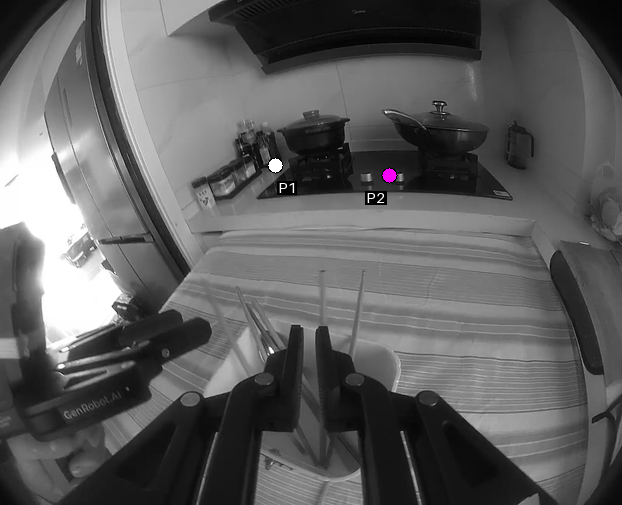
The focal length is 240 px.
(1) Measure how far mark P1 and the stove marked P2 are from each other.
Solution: 56.3 cm
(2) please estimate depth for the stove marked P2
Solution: 64.2 cm
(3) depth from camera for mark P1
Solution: 100.3 cm
